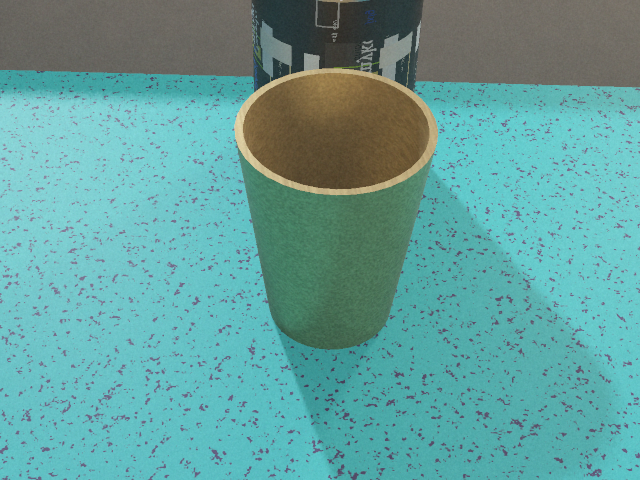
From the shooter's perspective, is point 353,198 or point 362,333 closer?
point 353,198

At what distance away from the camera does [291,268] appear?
0.391m

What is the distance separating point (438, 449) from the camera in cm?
39.2

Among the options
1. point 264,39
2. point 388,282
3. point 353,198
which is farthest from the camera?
point 264,39

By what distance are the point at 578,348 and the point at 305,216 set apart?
137 millimetres

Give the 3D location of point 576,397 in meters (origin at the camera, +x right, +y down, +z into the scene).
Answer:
(0.100, 0.061, 0.411)

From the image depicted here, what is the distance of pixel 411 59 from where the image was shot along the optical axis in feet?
1.503

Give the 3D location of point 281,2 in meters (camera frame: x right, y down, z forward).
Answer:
(-0.015, -0.096, 0.426)

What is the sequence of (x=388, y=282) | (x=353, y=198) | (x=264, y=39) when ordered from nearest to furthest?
(x=353, y=198)
(x=388, y=282)
(x=264, y=39)

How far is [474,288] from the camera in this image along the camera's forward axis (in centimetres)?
45.1

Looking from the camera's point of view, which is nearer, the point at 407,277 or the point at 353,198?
the point at 353,198

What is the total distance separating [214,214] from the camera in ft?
1.580

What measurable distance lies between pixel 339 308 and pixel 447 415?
5.8cm

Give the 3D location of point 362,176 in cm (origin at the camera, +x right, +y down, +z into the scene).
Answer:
(1.7, -2.6, 42.8)

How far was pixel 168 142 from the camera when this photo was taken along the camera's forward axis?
0.518m

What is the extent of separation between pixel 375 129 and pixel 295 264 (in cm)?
6.5

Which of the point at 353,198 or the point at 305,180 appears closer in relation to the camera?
the point at 353,198

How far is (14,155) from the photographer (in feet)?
1.669

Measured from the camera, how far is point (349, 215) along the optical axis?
1.186 feet

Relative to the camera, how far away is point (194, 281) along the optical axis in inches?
17.77

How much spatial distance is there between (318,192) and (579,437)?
0.459 feet

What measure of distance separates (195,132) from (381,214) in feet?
0.602

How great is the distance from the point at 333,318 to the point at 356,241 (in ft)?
0.154
